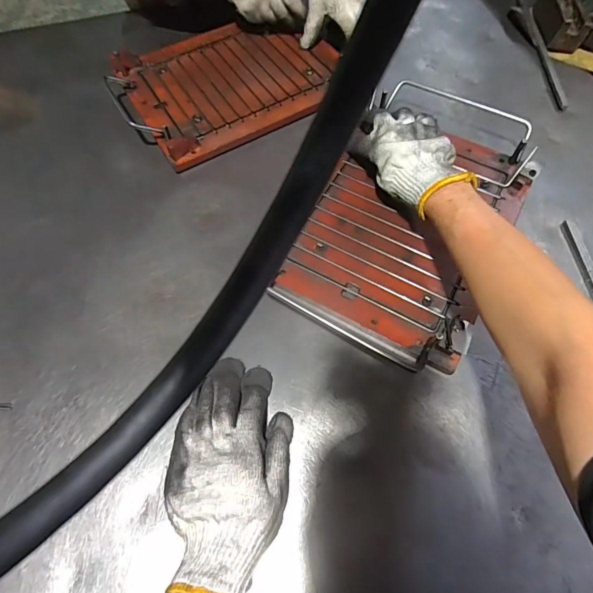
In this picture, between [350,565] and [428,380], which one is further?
[428,380]

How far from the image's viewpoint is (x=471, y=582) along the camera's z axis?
0.326 m

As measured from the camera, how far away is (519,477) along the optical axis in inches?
14.13

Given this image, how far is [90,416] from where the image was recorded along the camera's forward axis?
382mm

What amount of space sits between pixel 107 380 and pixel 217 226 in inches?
8.30

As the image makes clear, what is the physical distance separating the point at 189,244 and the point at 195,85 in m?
0.266

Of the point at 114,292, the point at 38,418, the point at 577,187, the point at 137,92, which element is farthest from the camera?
the point at 137,92

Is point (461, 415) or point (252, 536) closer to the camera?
point (252, 536)

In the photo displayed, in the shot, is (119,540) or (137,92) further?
(137,92)

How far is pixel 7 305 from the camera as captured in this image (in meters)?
0.427

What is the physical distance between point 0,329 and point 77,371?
103 mm

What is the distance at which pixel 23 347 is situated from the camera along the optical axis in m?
0.411

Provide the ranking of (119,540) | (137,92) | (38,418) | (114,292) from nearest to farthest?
(119,540) < (38,418) < (114,292) < (137,92)

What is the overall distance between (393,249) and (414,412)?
178mm

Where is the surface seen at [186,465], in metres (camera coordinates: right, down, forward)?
(-0.095, 0.145, 0.336)

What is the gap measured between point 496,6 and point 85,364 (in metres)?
0.822

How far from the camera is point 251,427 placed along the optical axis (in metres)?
0.340

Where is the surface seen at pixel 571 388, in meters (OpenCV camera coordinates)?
(0.164, 0.055, 0.234)

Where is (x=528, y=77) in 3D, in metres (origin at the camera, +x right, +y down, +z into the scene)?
(0.343, -0.324, 0.580)

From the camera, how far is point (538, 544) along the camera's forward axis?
33.6cm

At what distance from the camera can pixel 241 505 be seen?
30.6cm

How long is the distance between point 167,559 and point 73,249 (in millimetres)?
344

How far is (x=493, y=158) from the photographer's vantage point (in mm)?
497
